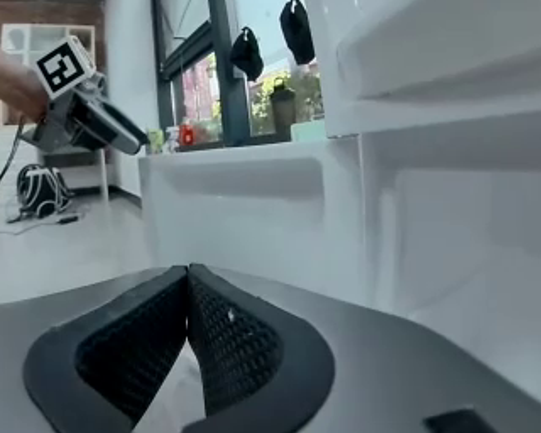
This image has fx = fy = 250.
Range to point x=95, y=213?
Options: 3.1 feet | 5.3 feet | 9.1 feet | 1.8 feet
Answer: 5.3 feet
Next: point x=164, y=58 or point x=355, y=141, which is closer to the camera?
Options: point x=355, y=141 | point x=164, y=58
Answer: point x=355, y=141
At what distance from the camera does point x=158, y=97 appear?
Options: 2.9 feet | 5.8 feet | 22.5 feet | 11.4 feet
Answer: 5.8 feet
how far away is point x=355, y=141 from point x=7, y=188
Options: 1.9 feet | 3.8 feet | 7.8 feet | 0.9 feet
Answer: 7.8 feet
